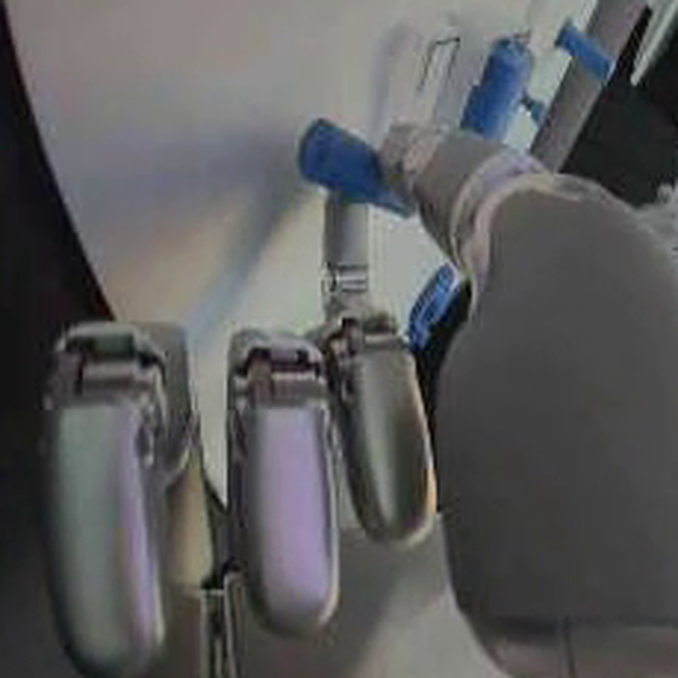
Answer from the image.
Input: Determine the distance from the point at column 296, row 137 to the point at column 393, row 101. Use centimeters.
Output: 4.7
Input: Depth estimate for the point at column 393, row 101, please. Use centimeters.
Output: 14.5
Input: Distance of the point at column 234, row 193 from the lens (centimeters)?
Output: 11.9
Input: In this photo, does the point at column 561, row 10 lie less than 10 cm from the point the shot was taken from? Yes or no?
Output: No.
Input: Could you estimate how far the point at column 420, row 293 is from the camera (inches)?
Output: 14.3
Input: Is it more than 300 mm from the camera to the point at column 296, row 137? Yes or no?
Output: No.
